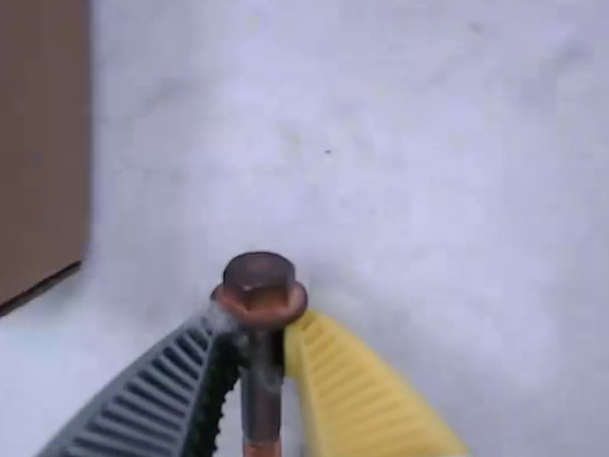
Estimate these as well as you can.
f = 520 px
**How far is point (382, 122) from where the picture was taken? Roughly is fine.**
about 12 cm

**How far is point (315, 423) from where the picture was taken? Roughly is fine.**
about 9 cm

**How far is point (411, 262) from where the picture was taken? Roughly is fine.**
about 13 cm

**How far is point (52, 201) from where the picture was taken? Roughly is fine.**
about 12 cm

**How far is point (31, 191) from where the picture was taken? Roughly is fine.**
about 12 cm

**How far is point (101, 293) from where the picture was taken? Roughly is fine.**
about 15 cm

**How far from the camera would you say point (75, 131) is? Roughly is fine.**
about 13 cm

